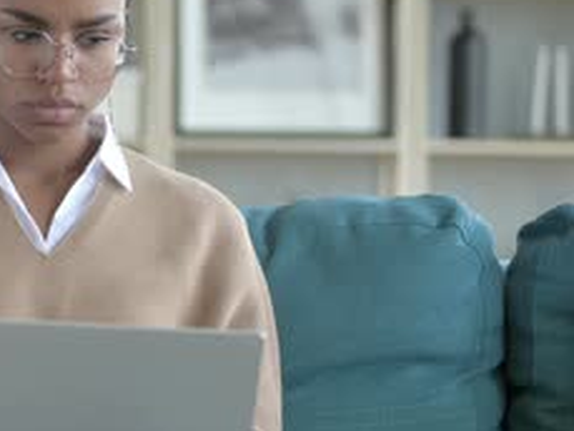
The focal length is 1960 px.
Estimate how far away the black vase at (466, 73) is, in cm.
495.7
